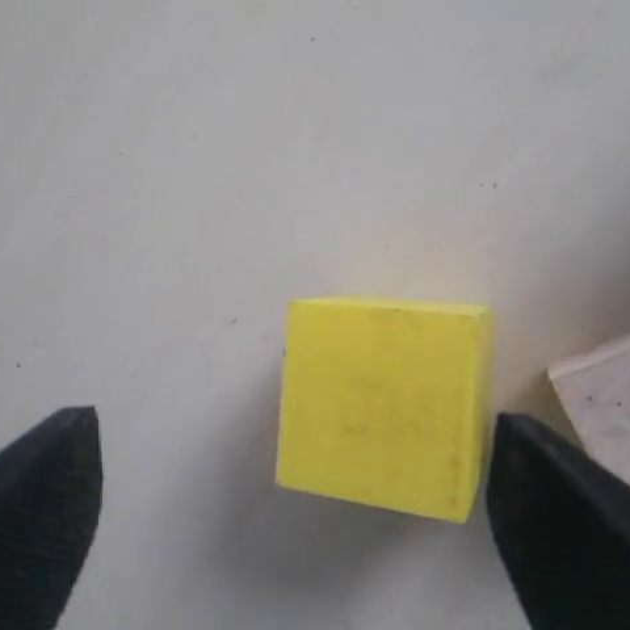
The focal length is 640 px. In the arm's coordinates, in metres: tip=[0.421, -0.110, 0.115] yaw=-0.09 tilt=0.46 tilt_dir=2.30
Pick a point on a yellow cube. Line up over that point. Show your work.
Yellow cube: at (386, 377)
Spot straight below the gripper: (387, 383)
Offset right in the picture ≈ 0.000 m
Offset up in the picture ≈ 0.002 m
Picture right, in the arm's axes = (cos(yaw), sin(yaw)) = (cos(-0.09), sin(-0.09)) = (0.996, -0.090)
Picture up, in the arm's axes = (-sin(yaw), cos(yaw)) = (0.090, 0.996)
Move = offset right × picture right + offset up × picture up = 0.000 × (0.996, -0.090) + 0.002 × (0.090, 0.996) = (0.000, 0.002) m
Target = tip + move = (0.421, -0.110) + (0.000, 0.002) = (0.421, -0.108) m
Distance to move = √(0.000² + 0.002²) = 0.002 m
Lined up to begin with (within 0.02 m)? 0.002 < 0.02, so yes
